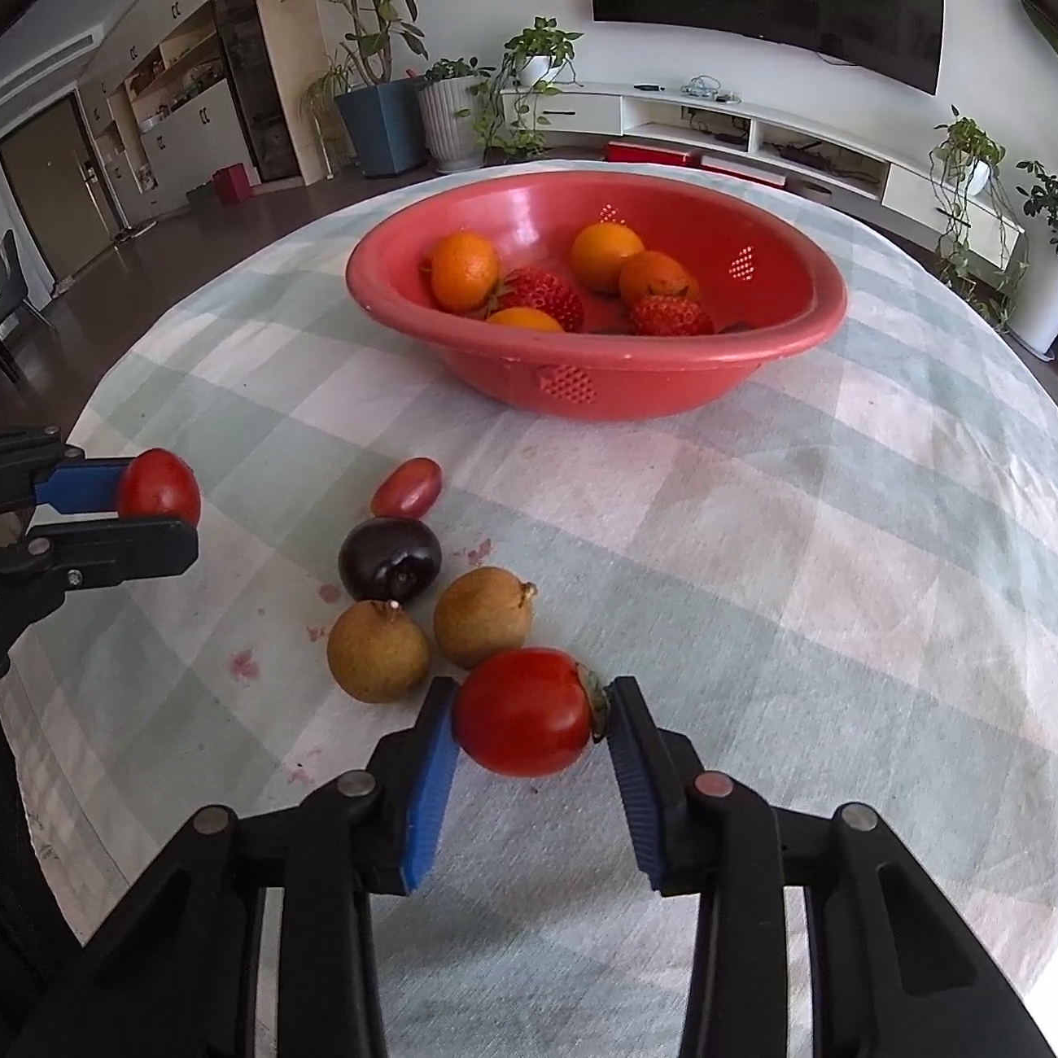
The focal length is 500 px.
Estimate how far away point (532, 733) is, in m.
0.103
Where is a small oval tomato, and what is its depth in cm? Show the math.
Location: (408, 487)
Edges: (379, 486), (442, 489)
Size in pixels = sqrt((442 - 379)^2 + (489 - 486)^2) = 63 px
Actual size ≈ 2.1 cm
Depth = focal length * actual size / size in pixels = 500 * 2.1 / 63 = 16.7 cm
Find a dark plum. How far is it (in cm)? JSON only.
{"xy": [390, 558], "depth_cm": 13.4}
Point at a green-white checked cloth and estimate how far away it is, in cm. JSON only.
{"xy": [855, 570], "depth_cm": 14.1}
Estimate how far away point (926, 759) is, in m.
0.108
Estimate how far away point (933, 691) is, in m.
0.117
